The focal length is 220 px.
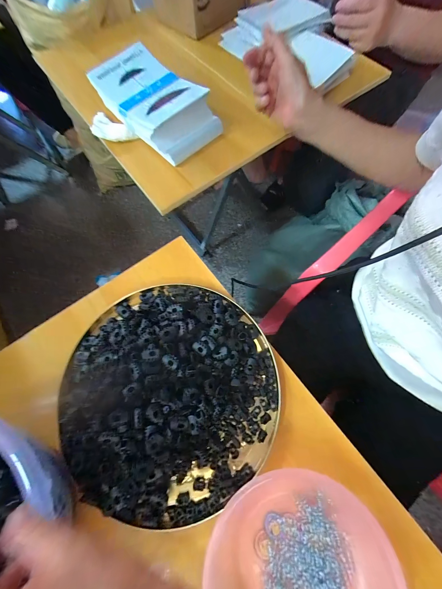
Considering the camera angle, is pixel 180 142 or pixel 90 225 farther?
pixel 90 225

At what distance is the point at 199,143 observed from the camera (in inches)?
15.62

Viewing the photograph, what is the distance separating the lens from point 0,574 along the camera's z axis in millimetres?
123

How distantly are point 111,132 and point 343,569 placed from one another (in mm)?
721

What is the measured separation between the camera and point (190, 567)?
25.3 centimetres

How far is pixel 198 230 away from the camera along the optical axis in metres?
1.034

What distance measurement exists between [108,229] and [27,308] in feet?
1.708

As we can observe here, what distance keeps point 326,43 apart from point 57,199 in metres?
1.331

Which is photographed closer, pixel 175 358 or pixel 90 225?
pixel 175 358

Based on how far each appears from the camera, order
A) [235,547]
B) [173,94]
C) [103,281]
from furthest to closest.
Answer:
[103,281], [173,94], [235,547]

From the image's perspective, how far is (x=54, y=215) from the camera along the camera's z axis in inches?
47.15

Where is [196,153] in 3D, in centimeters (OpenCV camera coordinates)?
(-4.5, -26.3, 40.9)

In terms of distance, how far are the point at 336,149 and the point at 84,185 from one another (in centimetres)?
132.3

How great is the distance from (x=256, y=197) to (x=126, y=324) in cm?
89.8

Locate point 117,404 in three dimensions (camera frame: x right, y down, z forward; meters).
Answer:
(-0.123, 0.131, 0.263)

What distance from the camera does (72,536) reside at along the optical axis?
142 mm

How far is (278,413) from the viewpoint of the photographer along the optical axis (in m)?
0.293

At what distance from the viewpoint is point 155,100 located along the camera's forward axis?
376mm

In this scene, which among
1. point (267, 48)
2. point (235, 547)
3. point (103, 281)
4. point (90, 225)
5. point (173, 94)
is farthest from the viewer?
point (90, 225)

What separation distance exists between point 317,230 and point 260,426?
0.488 m

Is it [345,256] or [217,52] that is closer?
[345,256]

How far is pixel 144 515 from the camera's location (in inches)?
9.99

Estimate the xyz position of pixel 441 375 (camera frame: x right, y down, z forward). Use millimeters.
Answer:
(263, 97, 262)
